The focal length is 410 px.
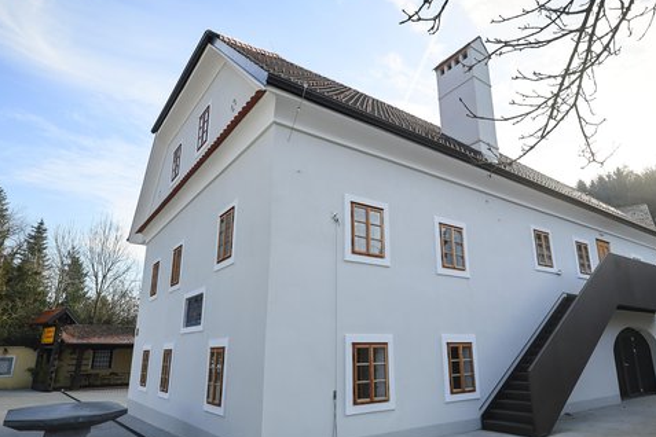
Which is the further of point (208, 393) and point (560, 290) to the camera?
point (560, 290)

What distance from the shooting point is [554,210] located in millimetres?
13105

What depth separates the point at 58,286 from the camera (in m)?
34.0

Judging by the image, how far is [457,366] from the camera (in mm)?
9019

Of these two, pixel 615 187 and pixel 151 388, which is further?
pixel 615 187

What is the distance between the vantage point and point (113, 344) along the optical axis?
75.8ft

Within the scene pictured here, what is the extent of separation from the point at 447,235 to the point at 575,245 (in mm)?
6543

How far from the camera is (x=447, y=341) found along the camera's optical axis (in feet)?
29.3

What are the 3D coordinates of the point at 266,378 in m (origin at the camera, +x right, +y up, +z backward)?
(-0.99, -2.62, -6.66)

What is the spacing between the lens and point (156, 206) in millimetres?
15711

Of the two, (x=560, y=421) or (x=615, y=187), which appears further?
(x=615, y=187)

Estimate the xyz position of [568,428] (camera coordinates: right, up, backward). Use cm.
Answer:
(548, -476, -873)

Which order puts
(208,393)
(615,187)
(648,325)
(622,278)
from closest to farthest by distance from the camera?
(208,393) < (622,278) < (648,325) < (615,187)

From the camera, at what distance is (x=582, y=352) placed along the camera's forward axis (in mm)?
9375

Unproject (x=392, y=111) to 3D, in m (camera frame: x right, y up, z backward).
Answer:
(2.15, 3.48, -13.55)

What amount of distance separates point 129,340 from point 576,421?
2223cm

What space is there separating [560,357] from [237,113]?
30.4 feet

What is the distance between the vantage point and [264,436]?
645 centimetres

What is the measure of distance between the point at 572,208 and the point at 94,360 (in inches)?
1001

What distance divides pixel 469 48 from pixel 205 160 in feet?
31.6

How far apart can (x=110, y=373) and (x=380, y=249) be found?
21721mm

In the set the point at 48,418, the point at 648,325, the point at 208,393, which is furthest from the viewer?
the point at 648,325

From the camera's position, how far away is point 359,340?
770cm
